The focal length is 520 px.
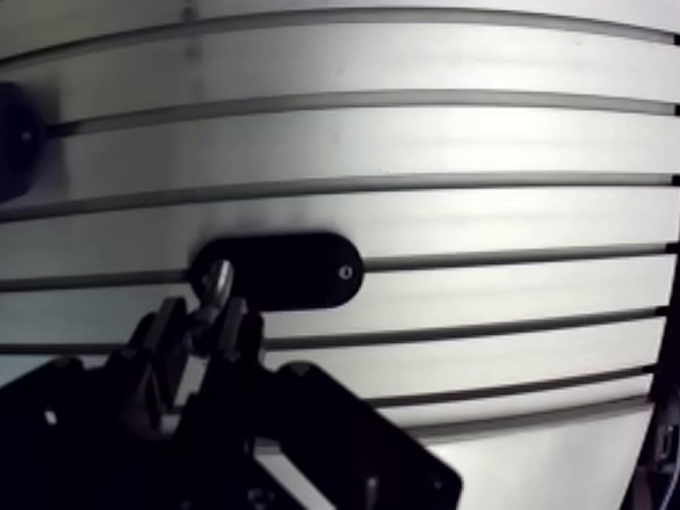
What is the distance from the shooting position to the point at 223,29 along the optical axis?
0.909 ft

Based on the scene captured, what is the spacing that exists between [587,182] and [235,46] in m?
0.237

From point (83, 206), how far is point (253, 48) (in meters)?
0.147

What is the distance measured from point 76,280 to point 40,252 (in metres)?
0.032

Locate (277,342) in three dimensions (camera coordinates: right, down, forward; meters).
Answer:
(-0.040, 0.057, 0.335)

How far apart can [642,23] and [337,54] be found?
209mm

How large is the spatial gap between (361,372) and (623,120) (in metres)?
0.244

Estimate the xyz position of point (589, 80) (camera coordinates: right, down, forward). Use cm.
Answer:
(16.0, -11.0, 29.0)

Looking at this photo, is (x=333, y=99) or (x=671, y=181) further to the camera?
(x=671, y=181)

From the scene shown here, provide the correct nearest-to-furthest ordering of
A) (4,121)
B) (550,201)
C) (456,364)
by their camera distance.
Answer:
(4,121), (550,201), (456,364)

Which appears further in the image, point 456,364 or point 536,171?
point 456,364

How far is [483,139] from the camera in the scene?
29.9 cm

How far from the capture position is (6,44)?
0.854 ft

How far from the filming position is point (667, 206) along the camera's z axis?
1.042 ft

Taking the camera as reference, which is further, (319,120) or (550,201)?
(550,201)

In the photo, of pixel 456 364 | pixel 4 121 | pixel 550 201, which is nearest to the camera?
pixel 4 121

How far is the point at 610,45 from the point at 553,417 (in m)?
0.267

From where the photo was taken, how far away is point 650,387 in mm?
364

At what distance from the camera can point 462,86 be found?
0.288 metres

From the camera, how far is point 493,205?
31.1 cm

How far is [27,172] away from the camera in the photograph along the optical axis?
28.1cm

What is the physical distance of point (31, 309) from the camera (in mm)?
315

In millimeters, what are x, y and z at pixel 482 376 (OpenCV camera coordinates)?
(100, 84, 347)
